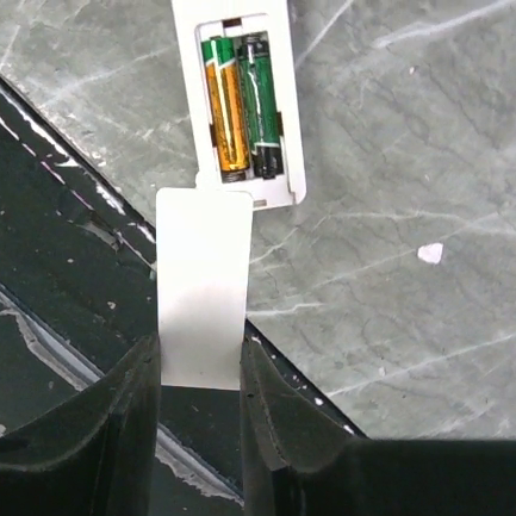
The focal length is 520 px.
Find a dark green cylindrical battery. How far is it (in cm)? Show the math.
Location: (254, 50)
Endpoints: (251, 35), (268, 177)
Apparent size = √((268 - 251)² + (177 - 35)²) = 143 px
True size ≈ 4.5 cm
Distance = focal length × true size / apparent size = 520 × 4.5 / 143 = 16.4 cm
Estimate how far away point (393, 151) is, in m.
0.19
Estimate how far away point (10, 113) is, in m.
0.19
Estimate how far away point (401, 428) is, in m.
0.23
